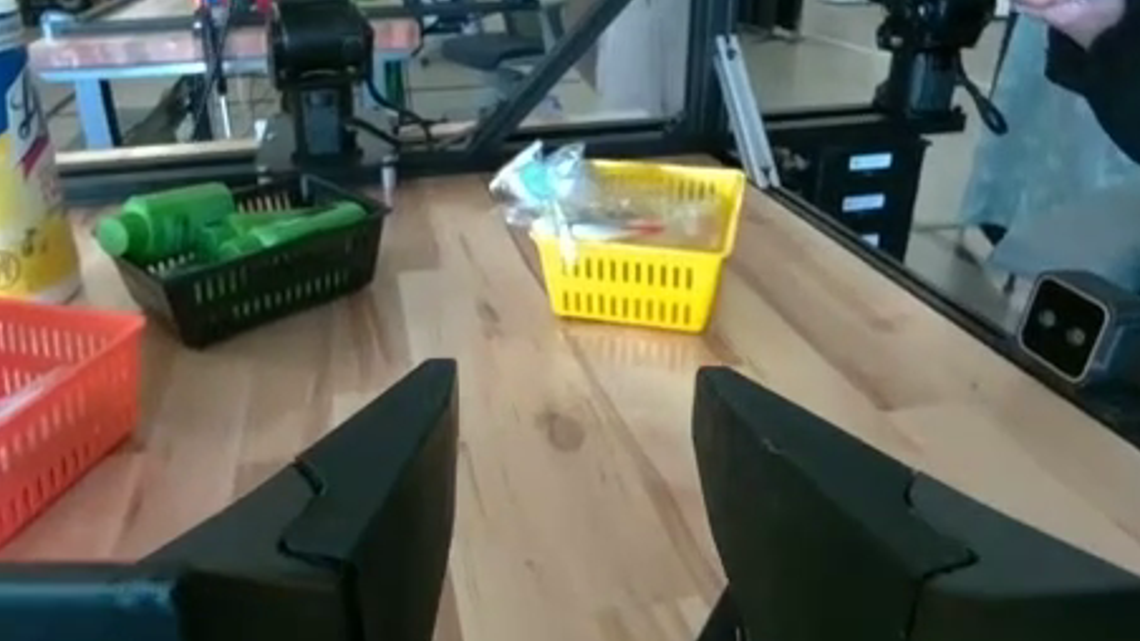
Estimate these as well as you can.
**Counting pixel columns from the left edge, does the small green bottle at pixel (155,228) come before the middle column?**
Yes

**Would swinging the camera right bring the small green bottle at pixel (155,228) closer to the middle of the image?**
No

